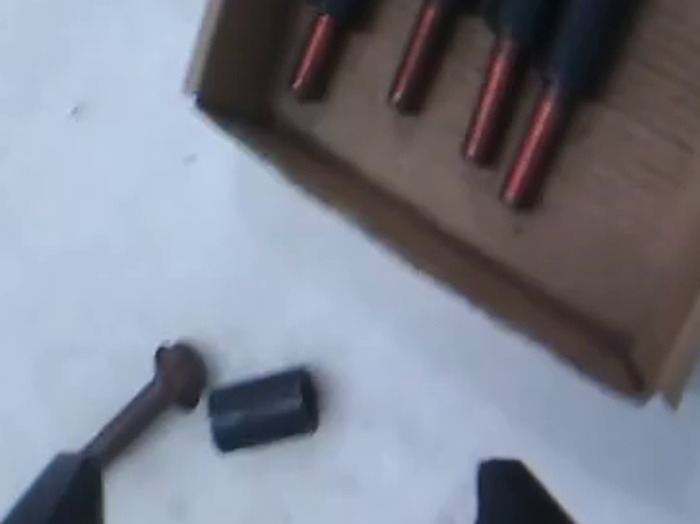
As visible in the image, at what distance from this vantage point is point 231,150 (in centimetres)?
28.1

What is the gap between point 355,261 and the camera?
0.896 feet

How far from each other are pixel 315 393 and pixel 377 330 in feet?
0.09

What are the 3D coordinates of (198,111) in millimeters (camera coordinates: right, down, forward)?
(-41, -41, 259)

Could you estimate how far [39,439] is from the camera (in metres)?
0.31

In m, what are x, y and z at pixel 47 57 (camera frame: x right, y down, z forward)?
(-0.096, -0.065, 0.298)

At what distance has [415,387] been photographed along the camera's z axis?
271 mm

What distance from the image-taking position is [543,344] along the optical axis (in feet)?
0.77

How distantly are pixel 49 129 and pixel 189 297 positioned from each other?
7.2 centimetres

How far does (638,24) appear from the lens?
23.8 centimetres

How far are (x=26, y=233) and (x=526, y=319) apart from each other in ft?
0.54

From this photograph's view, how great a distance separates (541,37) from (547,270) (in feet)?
0.19

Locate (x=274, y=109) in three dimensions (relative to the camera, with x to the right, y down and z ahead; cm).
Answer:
(-2.2, -4.4, 27.3)

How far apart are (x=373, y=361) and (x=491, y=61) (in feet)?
0.29

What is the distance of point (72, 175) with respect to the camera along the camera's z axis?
300 mm

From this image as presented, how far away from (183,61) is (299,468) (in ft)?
0.41

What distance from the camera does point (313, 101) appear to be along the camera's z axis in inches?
10.51

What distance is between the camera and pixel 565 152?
0.800 feet
